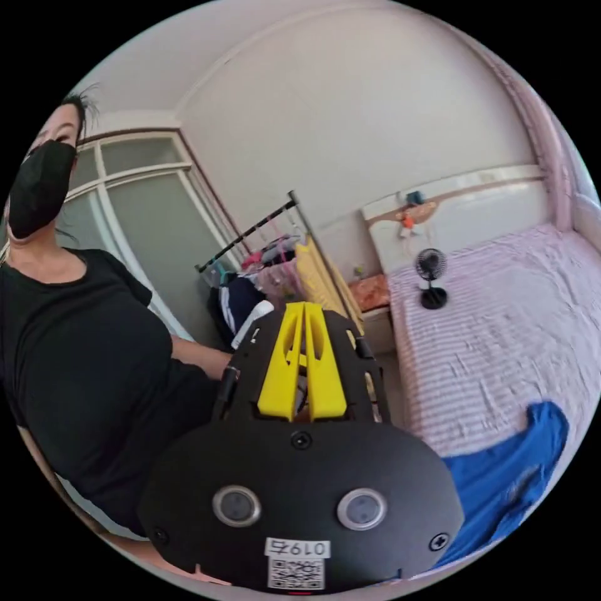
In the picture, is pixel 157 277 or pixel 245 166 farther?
pixel 245 166

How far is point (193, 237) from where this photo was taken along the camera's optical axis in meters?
1.670

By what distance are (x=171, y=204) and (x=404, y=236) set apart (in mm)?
2594

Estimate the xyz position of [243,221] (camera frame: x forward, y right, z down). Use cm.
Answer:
(220.8, -81.9, -115.7)

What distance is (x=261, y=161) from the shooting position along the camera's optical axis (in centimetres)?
169.2

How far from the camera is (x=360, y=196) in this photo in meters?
1.685

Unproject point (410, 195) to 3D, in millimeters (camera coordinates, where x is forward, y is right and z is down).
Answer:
(1447, 1146, -1169)

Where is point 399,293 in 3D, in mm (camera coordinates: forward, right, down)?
(1585, 954, -115)

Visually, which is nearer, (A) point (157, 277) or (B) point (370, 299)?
(A) point (157, 277)

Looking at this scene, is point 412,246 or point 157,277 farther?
point 412,246

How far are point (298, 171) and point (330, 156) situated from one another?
1.359ft

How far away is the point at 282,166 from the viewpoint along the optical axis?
1.694 m

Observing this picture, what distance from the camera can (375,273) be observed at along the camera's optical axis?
6.983 feet

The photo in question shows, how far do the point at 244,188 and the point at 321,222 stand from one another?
3.663 feet

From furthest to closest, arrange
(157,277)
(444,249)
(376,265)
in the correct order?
(376,265) → (444,249) → (157,277)

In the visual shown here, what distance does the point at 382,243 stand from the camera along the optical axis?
1823 millimetres

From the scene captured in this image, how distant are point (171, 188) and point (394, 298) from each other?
2.736 meters

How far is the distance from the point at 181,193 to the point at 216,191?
558mm

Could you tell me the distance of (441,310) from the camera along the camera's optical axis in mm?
1160

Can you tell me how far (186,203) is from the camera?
1628 mm

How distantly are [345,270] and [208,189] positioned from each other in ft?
7.325

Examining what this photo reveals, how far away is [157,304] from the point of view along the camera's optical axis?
1.125 metres

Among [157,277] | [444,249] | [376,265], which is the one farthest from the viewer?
[376,265]
